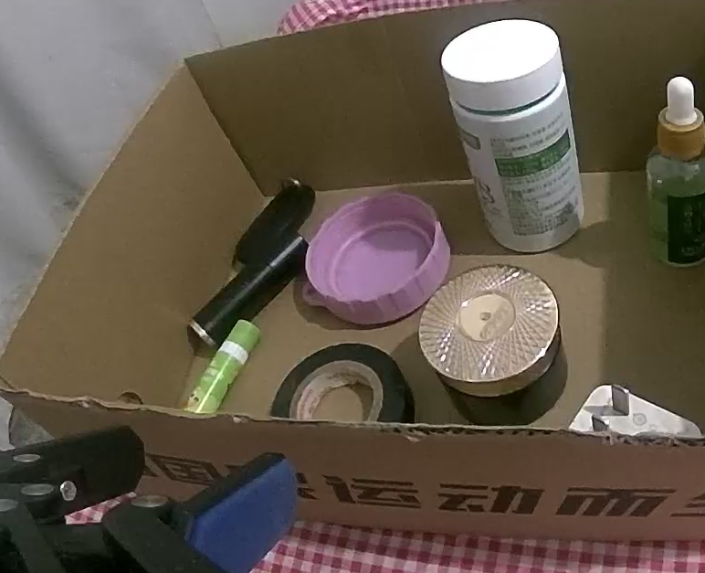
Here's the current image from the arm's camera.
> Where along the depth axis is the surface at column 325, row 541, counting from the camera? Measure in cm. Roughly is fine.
28 cm
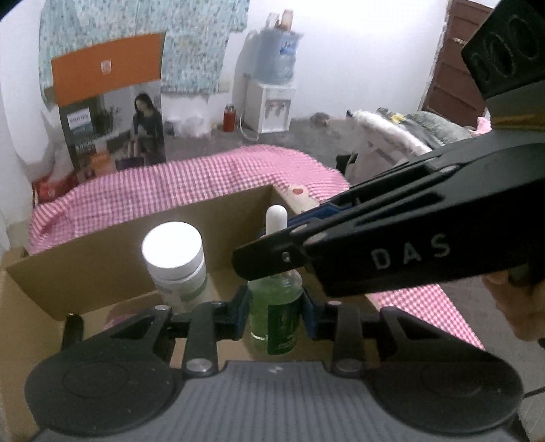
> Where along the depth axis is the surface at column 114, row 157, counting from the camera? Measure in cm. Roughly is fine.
90 cm
